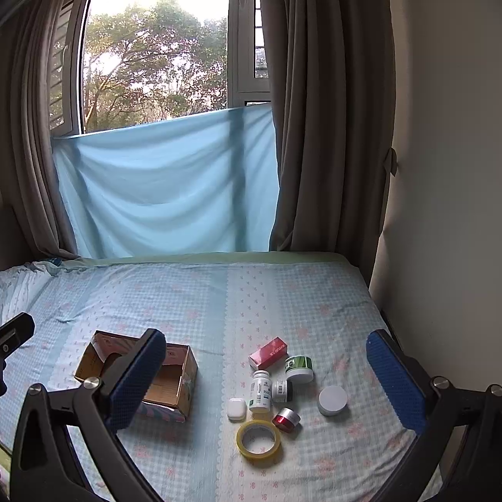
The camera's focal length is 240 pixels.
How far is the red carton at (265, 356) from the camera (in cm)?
64.6
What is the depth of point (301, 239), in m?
1.04
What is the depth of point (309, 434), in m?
0.44
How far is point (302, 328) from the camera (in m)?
0.71
